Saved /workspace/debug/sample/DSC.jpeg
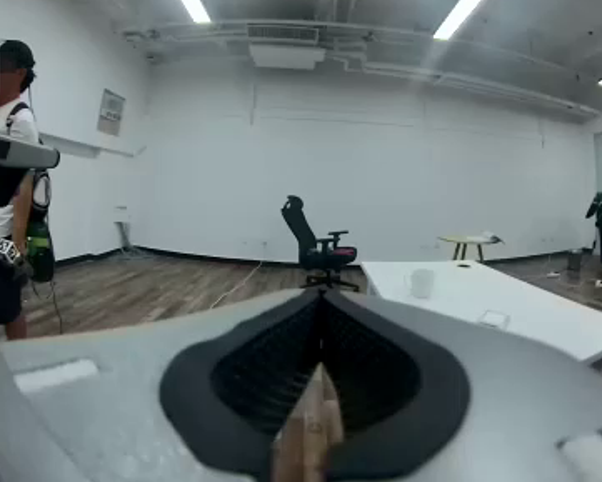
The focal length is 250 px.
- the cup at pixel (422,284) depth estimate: 2.5 ft
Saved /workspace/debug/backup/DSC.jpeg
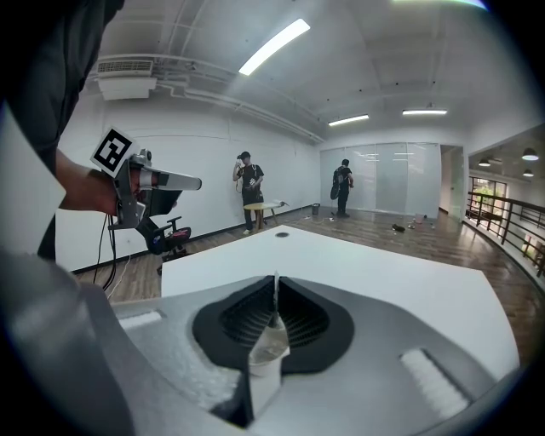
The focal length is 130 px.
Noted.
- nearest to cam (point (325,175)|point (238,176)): Point (238,176)
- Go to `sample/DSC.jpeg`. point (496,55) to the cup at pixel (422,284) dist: 13.8 ft
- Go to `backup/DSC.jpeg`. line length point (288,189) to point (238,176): 6.4 ft
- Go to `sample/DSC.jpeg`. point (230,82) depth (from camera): 9.8 ft
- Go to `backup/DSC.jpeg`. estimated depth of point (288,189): 13.0 ft
